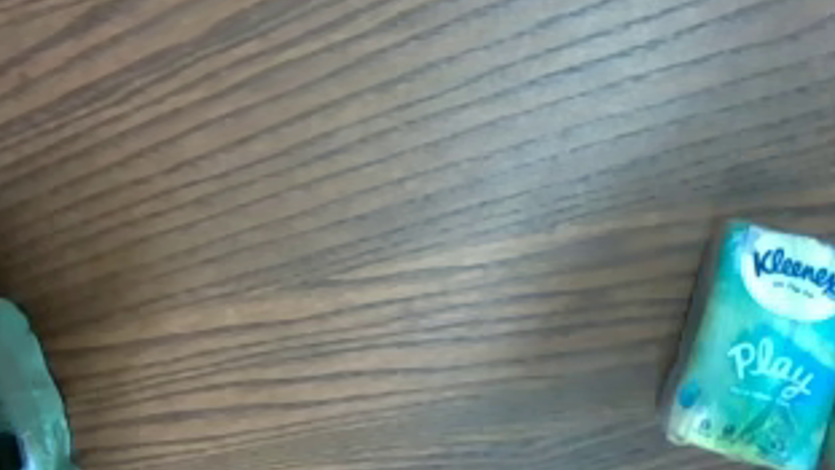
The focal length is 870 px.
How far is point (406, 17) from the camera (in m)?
0.306
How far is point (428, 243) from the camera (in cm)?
31.4
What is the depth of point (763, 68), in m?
0.287
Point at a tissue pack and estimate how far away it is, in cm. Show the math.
Pixel: (785, 296)
Edge pixels: (732, 458), (806, 237)
Span in the image = √((806 - 732)² + (458 - 237)²) = 233 px
Actual span ≈ 7.4 cm
Depth = focal length · actual span / span in the image = 870 · 7.4 / 233 = 27.6 cm
